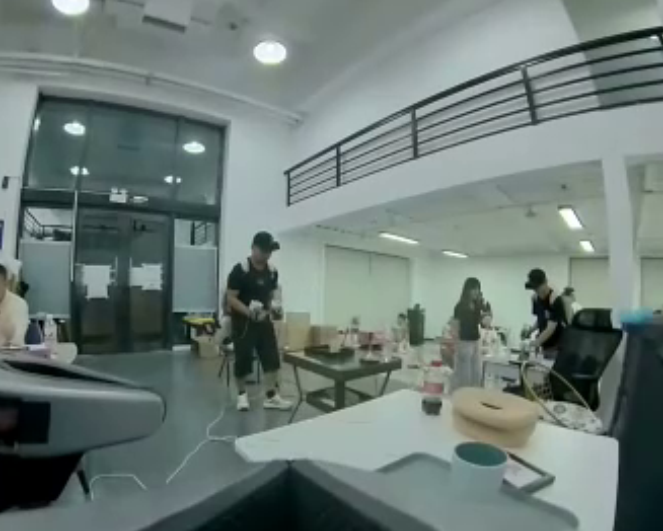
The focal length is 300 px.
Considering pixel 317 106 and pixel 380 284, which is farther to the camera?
pixel 380 284

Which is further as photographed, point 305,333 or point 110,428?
point 305,333

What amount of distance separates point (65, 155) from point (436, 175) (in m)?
6.00

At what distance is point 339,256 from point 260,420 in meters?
4.84

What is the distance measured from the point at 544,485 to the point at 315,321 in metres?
6.38

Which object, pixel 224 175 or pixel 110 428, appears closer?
pixel 110 428

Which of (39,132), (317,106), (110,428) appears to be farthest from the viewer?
(317,106)

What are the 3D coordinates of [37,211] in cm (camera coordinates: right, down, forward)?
(-492.3, -114.6, 390.7)

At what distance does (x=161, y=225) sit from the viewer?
5.30 meters

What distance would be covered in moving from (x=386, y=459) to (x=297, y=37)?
5.83 metres

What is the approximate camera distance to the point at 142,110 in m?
5.15

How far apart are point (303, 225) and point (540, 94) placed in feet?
14.14

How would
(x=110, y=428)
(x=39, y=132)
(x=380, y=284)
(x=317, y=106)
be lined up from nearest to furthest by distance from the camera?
(x=110, y=428), (x=39, y=132), (x=317, y=106), (x=380, y=284)

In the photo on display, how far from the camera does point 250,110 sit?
6.21m

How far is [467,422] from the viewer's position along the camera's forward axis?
686 mm

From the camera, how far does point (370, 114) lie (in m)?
4.91

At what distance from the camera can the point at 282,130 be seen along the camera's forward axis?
6668mm

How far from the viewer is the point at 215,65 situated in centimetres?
498.1

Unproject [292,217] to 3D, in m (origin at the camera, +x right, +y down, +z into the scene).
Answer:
(-0.771, -0.987, 6.293)

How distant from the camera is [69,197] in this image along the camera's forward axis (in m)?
4.26

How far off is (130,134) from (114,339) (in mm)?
3896

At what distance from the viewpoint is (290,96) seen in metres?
6.08

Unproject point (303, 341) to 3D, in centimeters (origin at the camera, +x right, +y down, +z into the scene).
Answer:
(-55.5, 152.5, 602.7)
